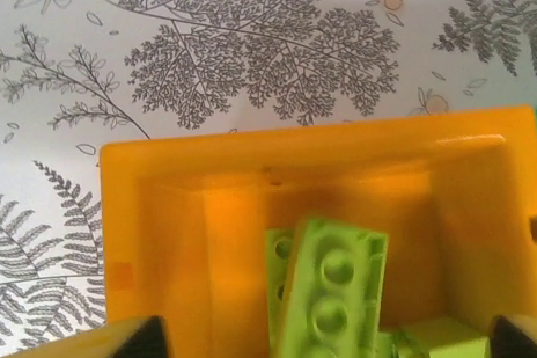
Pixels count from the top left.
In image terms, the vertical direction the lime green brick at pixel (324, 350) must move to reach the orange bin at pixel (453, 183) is up.
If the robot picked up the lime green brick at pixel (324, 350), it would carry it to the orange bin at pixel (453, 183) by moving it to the right in the frame.
